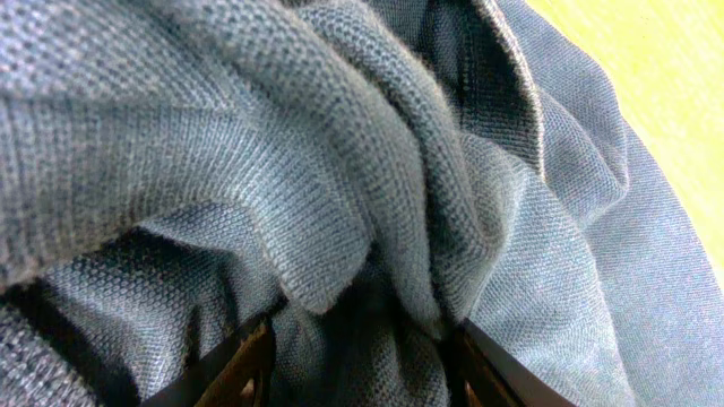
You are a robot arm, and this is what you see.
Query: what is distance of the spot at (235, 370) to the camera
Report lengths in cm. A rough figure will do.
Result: About 7 cm
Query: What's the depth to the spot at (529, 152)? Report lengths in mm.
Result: About 105 mm
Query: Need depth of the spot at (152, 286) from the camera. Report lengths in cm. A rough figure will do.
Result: About 8 cm
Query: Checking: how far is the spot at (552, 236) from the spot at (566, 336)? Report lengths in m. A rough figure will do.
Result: About 0.03 m
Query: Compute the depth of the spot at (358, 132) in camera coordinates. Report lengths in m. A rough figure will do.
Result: About 0.07 m
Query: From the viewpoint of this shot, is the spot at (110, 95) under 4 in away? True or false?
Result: True
